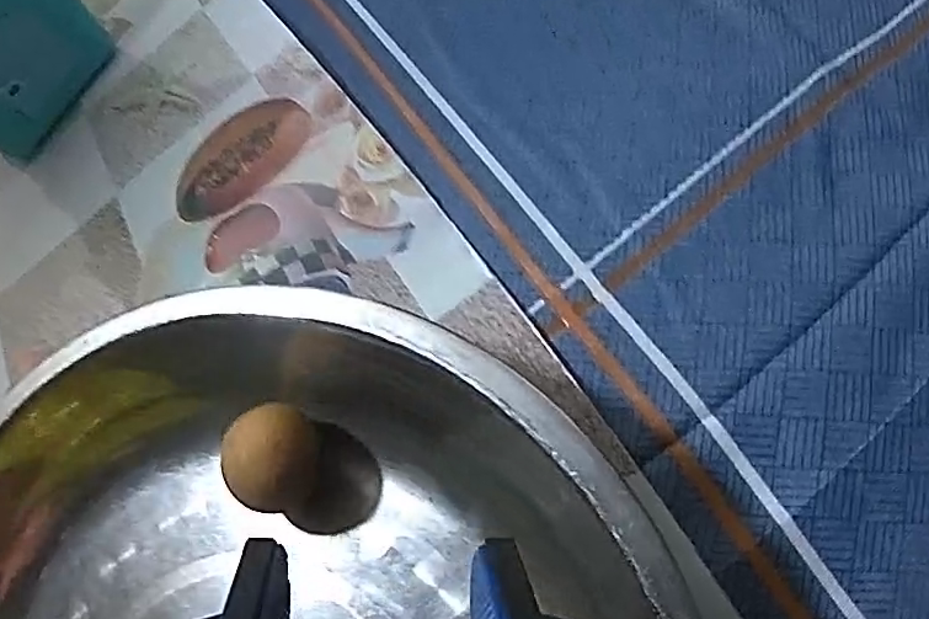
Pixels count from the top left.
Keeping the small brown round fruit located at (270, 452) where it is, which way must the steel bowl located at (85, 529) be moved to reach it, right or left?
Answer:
right
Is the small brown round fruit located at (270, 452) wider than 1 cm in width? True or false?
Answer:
true
